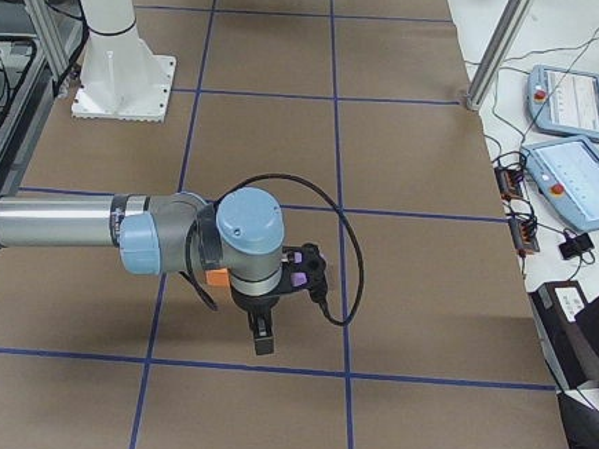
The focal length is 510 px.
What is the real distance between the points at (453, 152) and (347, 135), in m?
0.280
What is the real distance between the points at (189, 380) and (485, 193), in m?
0.844
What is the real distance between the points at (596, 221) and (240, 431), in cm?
105.1
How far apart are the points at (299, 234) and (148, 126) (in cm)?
53.0
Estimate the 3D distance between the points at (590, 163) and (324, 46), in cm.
83.3
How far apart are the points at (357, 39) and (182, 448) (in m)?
1.298
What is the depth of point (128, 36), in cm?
129.7
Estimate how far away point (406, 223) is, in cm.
121.2
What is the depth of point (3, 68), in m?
2.552
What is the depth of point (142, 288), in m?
1.113
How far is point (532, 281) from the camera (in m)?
1.238
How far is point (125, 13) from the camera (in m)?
1.248
